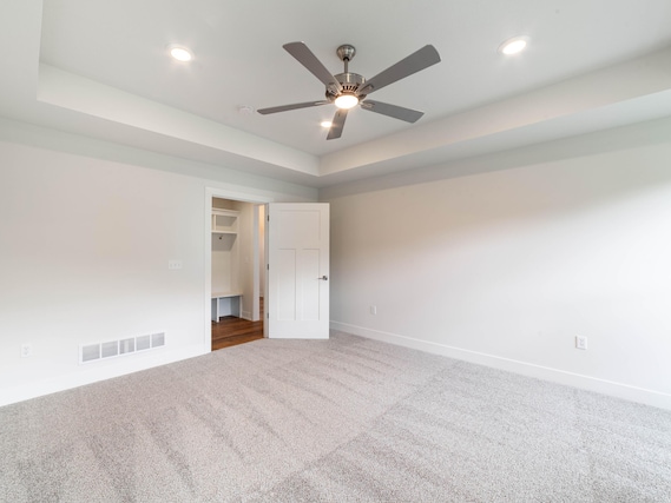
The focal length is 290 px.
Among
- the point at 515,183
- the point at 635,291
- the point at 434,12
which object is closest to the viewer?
the point at 434,12

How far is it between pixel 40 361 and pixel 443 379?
3983mm

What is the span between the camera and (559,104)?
2.62 metres

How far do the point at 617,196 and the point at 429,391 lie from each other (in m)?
2.58

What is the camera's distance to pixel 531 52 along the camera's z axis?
7.22ft

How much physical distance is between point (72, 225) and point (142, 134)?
1143 mm

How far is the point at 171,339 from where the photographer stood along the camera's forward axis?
11.3 ft

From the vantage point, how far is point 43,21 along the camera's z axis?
172cm

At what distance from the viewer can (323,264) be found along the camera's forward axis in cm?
464

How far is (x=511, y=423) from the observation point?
2381 mm

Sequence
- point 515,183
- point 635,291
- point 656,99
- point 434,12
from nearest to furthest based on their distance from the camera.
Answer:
point 434,12 < point 656,99 < point 635,291 < point 515,183

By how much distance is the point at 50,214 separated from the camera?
2.61 m

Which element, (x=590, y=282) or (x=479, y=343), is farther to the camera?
(x=479, y=343)

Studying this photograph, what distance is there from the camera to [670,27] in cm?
201

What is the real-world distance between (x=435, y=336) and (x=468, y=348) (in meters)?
0.42

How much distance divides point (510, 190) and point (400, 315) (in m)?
2.14

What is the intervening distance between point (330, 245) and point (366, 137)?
208 cm

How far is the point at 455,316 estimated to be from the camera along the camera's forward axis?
3834 millimetres

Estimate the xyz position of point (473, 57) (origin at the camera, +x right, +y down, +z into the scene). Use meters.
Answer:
(1.03, -1.46, 2.24)

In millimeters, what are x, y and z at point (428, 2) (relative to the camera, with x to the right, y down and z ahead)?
(541, -1466, 1734)

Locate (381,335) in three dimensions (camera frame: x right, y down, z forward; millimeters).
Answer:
(687, 1290, 4478)

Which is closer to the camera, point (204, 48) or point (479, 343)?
point (204, 48)

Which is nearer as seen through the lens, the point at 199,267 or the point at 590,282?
the point at 590,282
